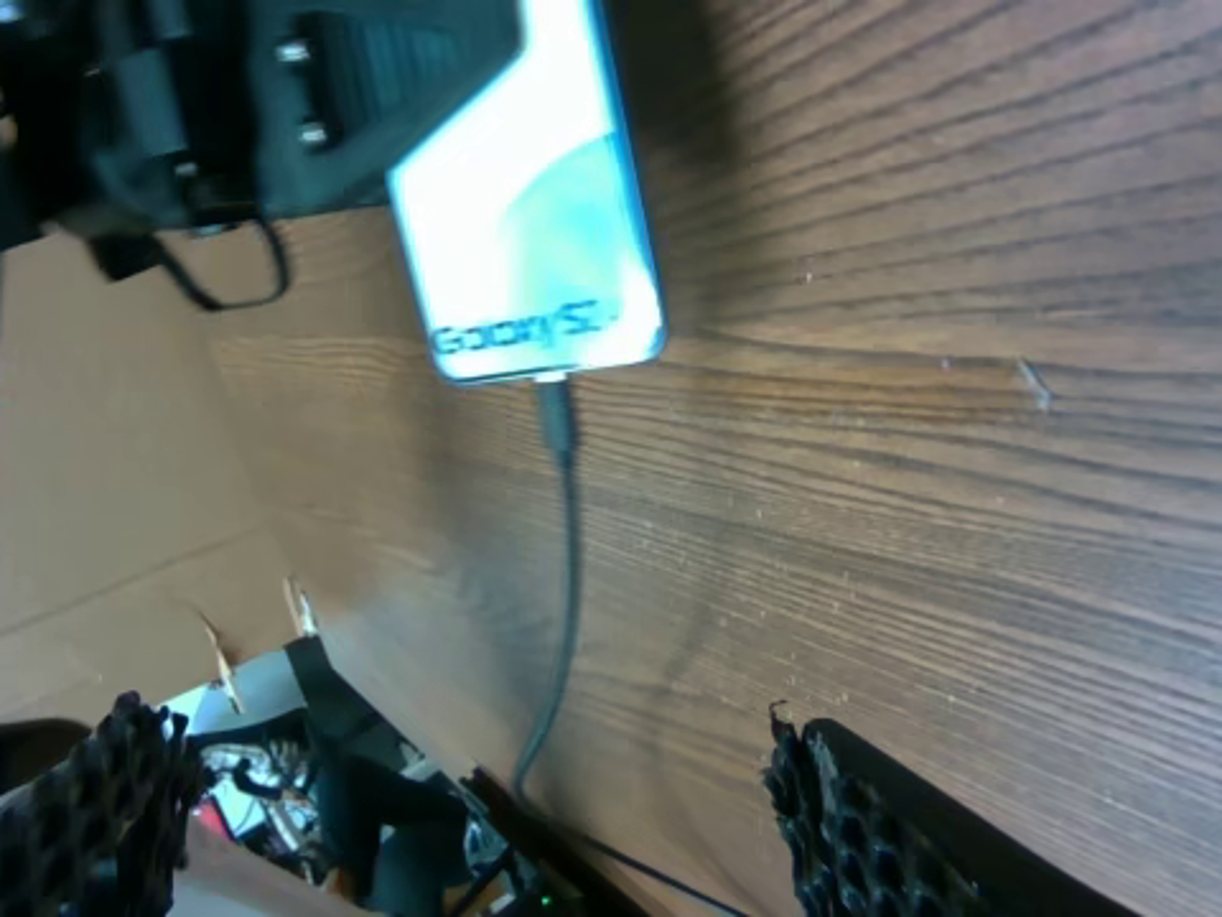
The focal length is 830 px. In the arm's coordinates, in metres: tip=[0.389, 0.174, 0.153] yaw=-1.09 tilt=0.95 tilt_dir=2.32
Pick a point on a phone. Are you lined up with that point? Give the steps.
Phone: pixel (515, 194)
Spot straight below the gripper: (1130, 346)
Gap right in the image ≈ -0.129 m
Gap up in the image ≈ 0.008 m
Image right, in the arm's axes = (cos(yaw), sin(yaw)) = (cos(-1.09), sin(-1.09)) = (0.462, -0.887)
Image up, in the arm's axes = (-sin(yaw), cos(yaw)) = (0.887, 0.462)
Move = gap right · image right + gap up · image up = -0.129 · (0.462, -0.887) + 0.008 · (0.887, 0.462) = (-0.053, 0.118) m
Goal = tip + move = (0.389, 0.174) + (-0.053, 0.118) = (0.336, 0.292) m
Length of the move = √((-0.053)² + 0.118²) = 0.129 m
Lined up (within 0.02 m)? 0.129 ≥ 0.02, so no
